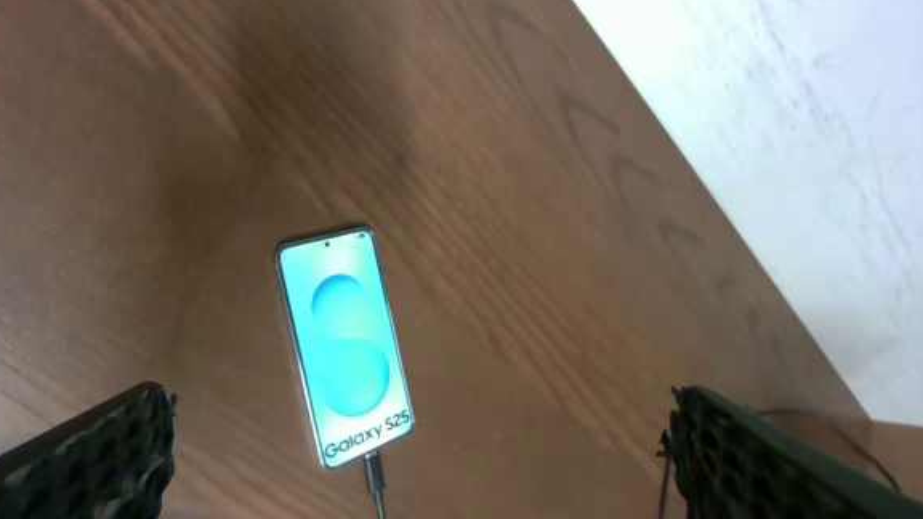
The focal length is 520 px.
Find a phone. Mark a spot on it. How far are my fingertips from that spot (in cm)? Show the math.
Where the fingertips would meet: pixel (414, 415), depth ≈ 9.5 cm
Phone: pixel (330, 279), depth ≈ 34.0 cm
Forward = object depth − fingertip depth = 34.0 − 9.5 = 24.5 cm
Right of the fingertips ≈ -5.7 cm
Down from the fingertips ≈ -0.3 cm
Total distance = √(forward² + right² + down²) = √(24.5² + (-5.7)² + (-0.3)²) = 25.2 cm
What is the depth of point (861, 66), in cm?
45.8
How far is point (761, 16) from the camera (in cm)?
46.2
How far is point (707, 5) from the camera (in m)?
0.475
